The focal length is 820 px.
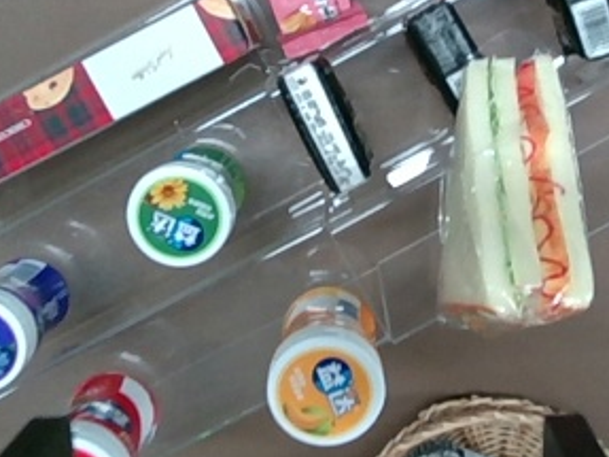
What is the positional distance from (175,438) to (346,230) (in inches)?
8.12

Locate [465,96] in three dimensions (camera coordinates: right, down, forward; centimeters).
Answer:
(8.5, -6.9, 42.0)

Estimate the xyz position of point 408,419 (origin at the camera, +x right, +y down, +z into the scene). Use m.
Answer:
(0.081, 0.145, 0.640)

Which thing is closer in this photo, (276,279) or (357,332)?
(357,332)

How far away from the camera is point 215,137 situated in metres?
0.58

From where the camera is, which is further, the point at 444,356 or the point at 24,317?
the point at 444,356

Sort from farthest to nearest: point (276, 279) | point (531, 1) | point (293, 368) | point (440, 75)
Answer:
point (276, 279) → point (531, 1) → point (440, 75) → point (293, 368)

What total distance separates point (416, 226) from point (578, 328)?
0.482 feet

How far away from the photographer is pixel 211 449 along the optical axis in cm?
65.3

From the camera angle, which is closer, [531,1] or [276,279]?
[531,1]

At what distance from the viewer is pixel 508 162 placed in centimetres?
38.6

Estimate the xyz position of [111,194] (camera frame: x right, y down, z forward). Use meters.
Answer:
(-0.138, -0.026, 0.604)

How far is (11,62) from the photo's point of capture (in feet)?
1.95

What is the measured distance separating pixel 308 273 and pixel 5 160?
22.5cm

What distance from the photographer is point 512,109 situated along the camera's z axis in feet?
1.33

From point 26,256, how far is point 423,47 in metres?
0.35

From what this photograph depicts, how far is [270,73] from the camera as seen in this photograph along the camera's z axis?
569 millimetres

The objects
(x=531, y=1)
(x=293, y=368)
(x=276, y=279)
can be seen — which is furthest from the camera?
(x=276, y=279)

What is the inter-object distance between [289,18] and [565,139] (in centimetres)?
20.2

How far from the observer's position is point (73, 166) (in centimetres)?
60.0

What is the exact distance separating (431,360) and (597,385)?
129 mm

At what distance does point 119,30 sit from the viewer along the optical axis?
0.58 m

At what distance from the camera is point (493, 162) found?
15.28 inches
